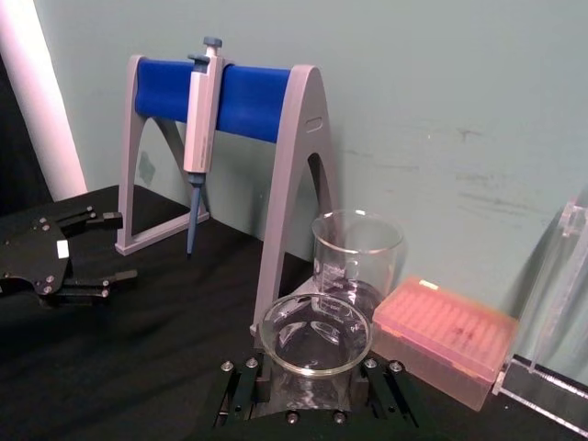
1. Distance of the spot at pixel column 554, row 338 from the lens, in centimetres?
34.7 centimetres.
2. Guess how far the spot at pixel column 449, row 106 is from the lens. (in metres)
0.337 metres.
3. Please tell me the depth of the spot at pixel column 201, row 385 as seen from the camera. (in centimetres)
34.1 centimetres.
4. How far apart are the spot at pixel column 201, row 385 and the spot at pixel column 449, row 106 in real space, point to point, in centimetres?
35.2 centimetres.
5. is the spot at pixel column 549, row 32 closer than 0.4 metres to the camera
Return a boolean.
True
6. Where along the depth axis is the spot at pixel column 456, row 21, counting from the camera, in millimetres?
309 millimetres.
